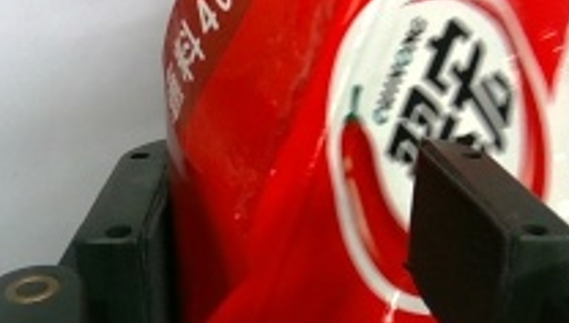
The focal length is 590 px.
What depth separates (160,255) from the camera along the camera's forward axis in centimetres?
8.5

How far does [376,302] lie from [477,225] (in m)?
0.037

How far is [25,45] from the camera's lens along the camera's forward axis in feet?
0.422

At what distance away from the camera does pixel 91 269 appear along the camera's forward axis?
0.247 feet

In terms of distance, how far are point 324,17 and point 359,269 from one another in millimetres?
52

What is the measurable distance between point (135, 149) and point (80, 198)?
15mm

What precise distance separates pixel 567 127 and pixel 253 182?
0.325 feet

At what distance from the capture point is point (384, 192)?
0.126 meters

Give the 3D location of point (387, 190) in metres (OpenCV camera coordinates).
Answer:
(0.022, 0.006, 0.126)

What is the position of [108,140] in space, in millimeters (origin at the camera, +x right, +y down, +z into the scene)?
(-37, -4, 124)

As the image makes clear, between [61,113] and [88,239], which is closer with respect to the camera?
[88,239]

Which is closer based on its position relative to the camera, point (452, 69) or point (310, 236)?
point (310, 236)

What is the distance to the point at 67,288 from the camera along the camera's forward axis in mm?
71

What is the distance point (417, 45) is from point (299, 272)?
63 mm

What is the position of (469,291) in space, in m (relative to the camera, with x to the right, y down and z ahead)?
(0.027, 0.019, 0.087)

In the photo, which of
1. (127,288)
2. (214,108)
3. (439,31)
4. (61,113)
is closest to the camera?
(127,288)

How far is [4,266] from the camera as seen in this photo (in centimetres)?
10.6

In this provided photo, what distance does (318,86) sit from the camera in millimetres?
122

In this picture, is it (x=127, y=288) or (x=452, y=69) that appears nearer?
(x=127, y=288)

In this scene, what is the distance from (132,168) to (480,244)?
56 millimetres

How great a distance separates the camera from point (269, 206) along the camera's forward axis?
4.04 inches

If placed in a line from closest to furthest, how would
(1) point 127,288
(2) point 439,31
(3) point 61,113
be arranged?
(1) point 127,288 → (3) point 61,113 → (2) point 439,31

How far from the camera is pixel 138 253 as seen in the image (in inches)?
2.95
